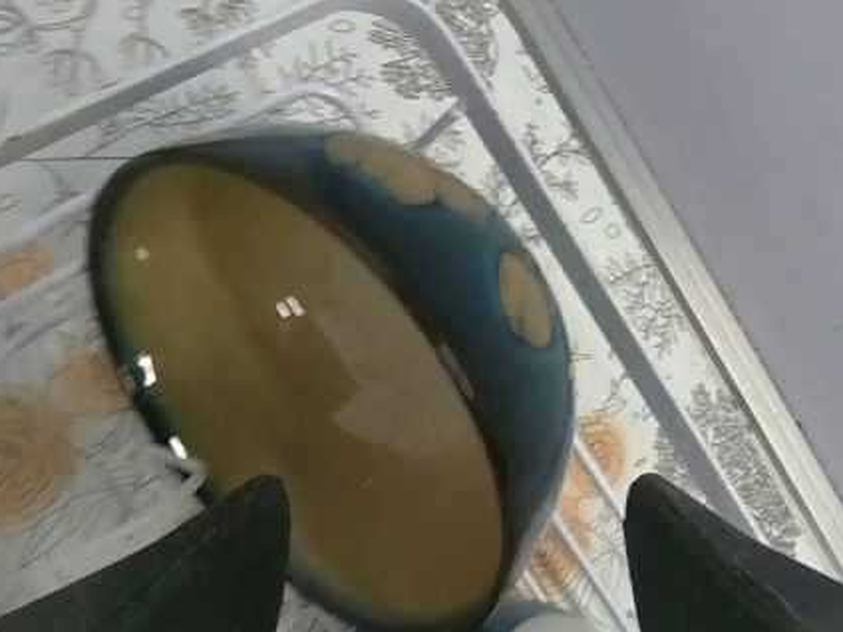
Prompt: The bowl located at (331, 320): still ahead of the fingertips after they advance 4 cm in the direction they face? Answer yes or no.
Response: Yes.

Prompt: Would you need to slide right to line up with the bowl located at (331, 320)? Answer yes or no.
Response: No.

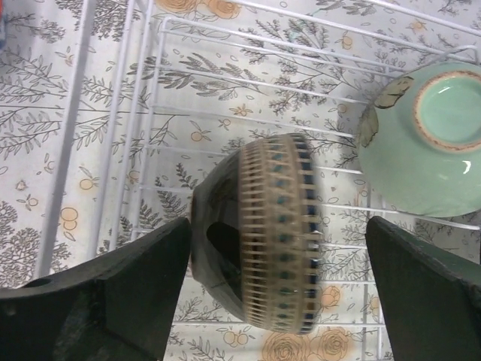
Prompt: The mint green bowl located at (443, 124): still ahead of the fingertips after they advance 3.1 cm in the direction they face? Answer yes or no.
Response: Yes.

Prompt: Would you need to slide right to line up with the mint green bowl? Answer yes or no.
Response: Yes.

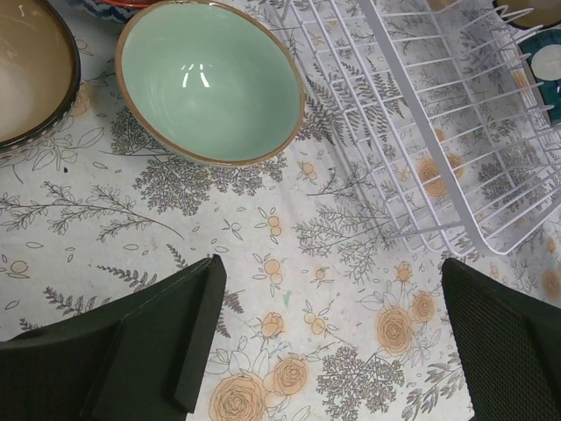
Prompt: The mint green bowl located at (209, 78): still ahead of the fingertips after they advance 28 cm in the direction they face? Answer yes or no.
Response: No.

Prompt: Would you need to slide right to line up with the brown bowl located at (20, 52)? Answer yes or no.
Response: No.

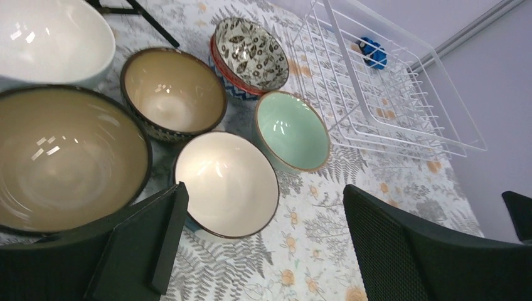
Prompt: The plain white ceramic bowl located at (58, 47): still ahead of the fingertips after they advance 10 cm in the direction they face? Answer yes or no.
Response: Yes.

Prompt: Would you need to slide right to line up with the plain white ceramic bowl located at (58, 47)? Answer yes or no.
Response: No.

